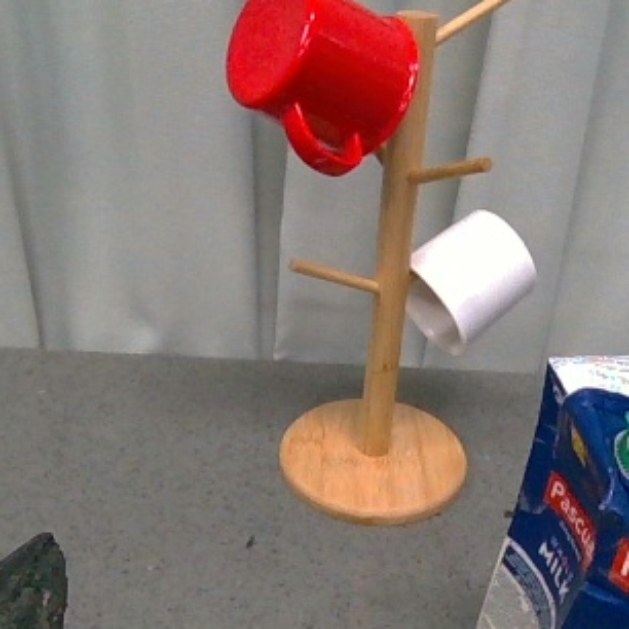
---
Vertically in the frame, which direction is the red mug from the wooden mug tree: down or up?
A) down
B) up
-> B) up
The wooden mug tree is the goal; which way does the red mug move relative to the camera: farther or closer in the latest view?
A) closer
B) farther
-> B) farther
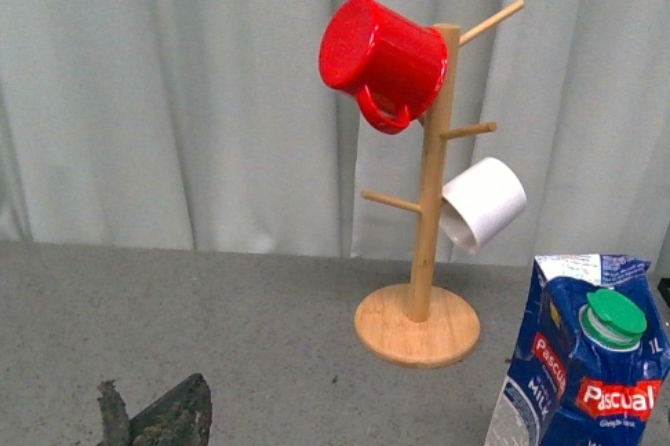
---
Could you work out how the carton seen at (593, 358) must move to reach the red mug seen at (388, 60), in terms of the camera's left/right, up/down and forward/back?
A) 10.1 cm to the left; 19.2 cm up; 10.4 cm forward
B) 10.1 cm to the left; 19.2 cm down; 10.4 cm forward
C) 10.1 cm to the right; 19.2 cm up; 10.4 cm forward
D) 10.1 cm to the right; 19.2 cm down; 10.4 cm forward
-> A) 10.1 cm to the left; 19.2 cm up; 10.4 cm forward
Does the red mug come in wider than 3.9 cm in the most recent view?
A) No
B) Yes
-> B) Yes
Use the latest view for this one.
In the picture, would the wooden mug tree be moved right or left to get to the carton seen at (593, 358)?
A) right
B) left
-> A) right
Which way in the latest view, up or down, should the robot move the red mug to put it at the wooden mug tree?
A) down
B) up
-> A) down
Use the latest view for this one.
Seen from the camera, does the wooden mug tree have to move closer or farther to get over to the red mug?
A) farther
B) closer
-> B) closer
